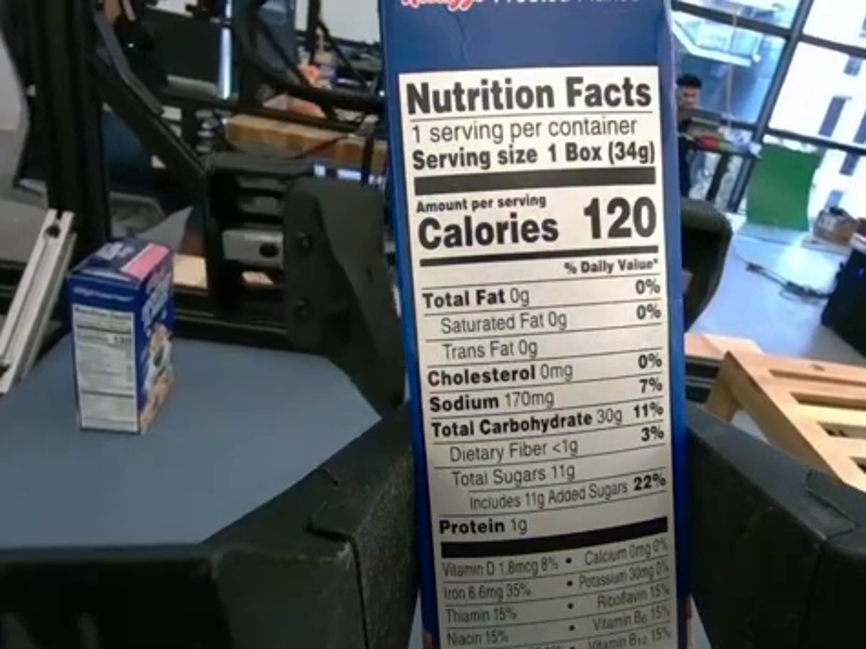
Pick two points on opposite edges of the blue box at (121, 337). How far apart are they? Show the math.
Actual size: about 13.0 cm
Opposite edges: (118, 241), (124, 431)
Size in the image = sqrt((124 - 118)^2 + (431 - 241)^2) = 190 px
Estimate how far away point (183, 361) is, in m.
0.500
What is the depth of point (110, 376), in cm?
38.8
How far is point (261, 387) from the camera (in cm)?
49.3
